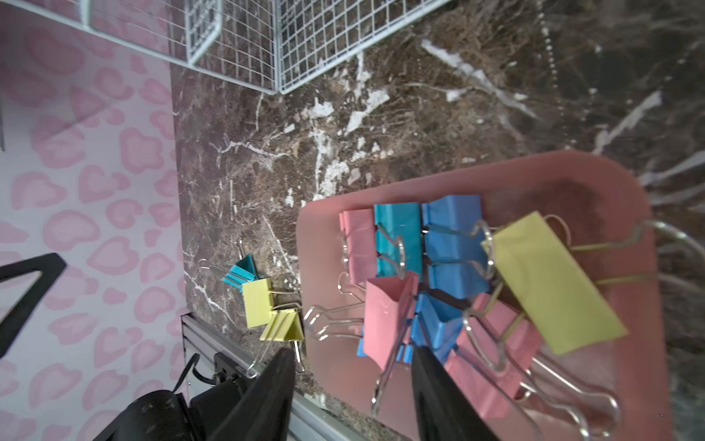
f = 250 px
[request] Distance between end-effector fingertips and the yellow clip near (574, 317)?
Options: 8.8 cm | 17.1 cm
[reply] 8.8 cm
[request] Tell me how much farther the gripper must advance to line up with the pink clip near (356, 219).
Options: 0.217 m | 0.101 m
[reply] 0.101 m
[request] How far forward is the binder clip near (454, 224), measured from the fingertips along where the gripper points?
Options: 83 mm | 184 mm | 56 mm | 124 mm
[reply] 56 mm
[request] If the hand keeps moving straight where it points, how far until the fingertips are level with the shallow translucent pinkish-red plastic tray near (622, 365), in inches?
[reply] 0.4 in.
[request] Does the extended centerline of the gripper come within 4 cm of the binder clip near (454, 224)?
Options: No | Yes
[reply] No
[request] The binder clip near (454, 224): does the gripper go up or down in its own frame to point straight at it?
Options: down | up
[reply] up
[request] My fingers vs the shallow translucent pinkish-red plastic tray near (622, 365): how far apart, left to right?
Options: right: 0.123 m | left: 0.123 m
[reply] right: 0.123 m
